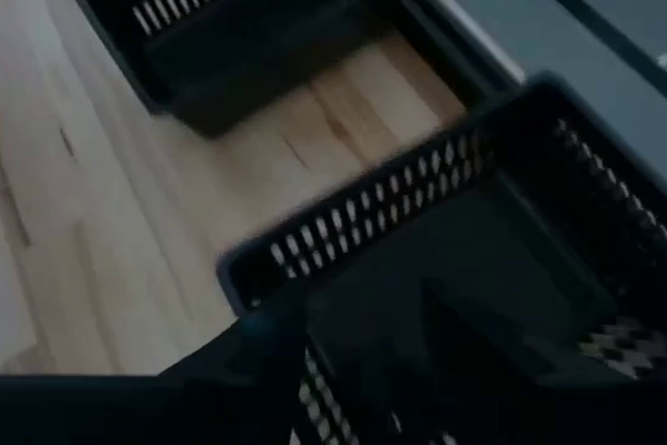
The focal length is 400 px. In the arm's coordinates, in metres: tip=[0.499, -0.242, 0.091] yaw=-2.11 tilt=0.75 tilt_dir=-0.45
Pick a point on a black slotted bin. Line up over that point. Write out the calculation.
Black slotted bin: at (515, 210)
Where the gripper would land: (361, 332)
Gap right in the image ≈ 0.078 m
Gap up in the image ≈ 0.057 m
Image right, in the arm's axes = (cos(yaw), sin(yaw)) = (cos(-2.11), sin(-2.11)) = (-0.513, -0.858)
Image up, in the arm's axes = (-sin(yaw), cos(yaw)) = (0.858, -0.513)
Move = gap right · image right + gap up · image up = 0.078 · (-0.513, -0.858) + 0.057 · (0.858, -0.513) = (0.009, -0.096) m
Goal = tip + move = (0.499, -0.242) + (0.009, -0.096) = (0.508, -0.338) m
Distance to move = √(0.009² + (-0.096)²) = 0.096 m
Already lined up (within 0.02 m)? 0.096 ≥ 0.02, so no
